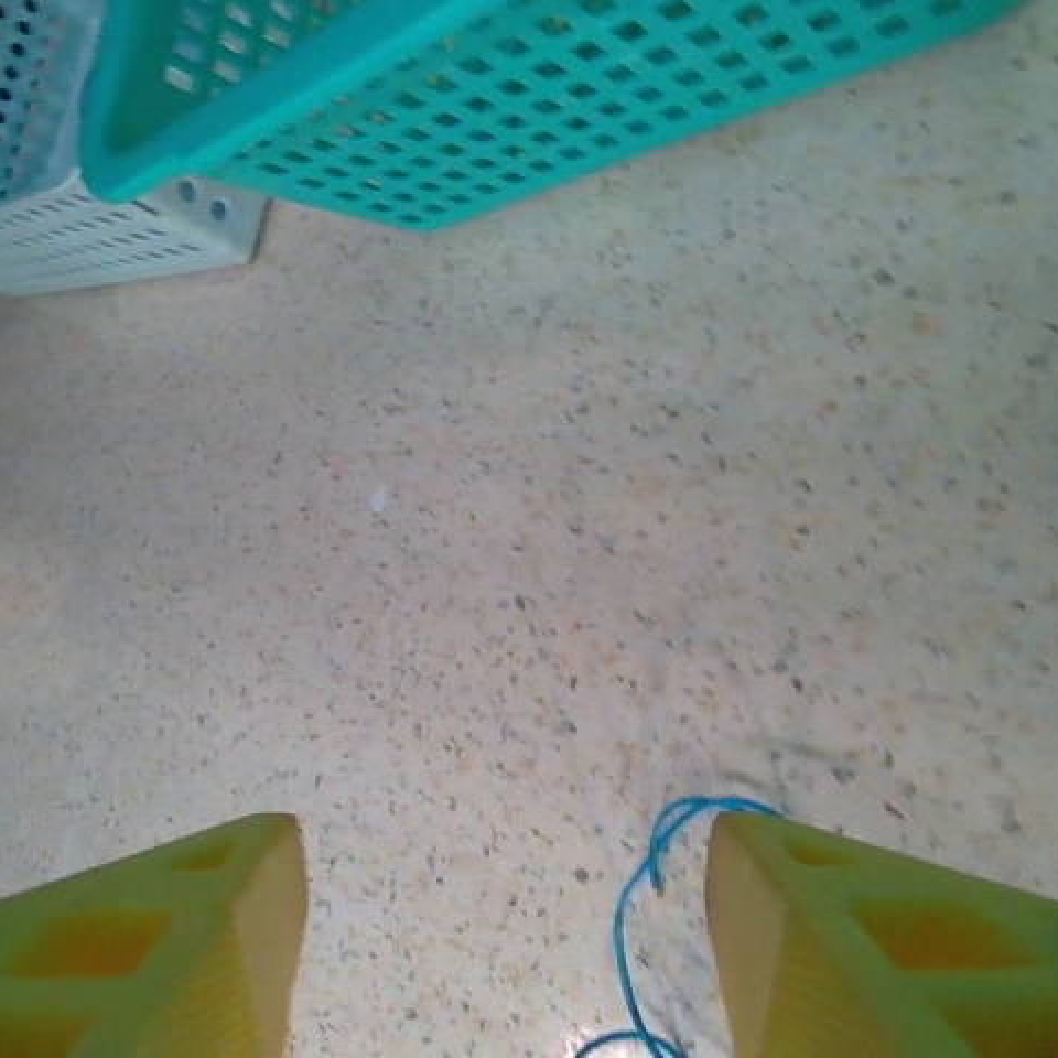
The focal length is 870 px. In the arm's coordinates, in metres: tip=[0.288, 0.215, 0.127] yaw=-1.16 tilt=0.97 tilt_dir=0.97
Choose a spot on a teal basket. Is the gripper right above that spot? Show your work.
Teal basket: pixel (393, 111)
Where the gripper would land: (844, 836)
Error right in the picture ≈ -0.060 m
Error up in the picture ≈ 0.166 m
Picture right, in the arm's axes = (cos(yaw), sin(yaw)) = (cos(-1.16), sin(-1.16)) = (0.399, -0.917)
Picture up, in the arm's axes = (-sin(yaw), cos(yaw)) = (0.917, 0.399)
Move = error right × picture right + error up × picture up = -0.060 × (0.399, -0.917) + 0.166 × (0.917, 0.399) = (0.128, 0.121) m
New position = tip + move = (0.288, 0.215) + (0.128, 0.121) = (0.416, 0.336) m
Length of the move = √(0.128² + 0.121²) = 0.176 m
Lined up (within 0.02 m)? 0.176 ≥ 0.02, so no
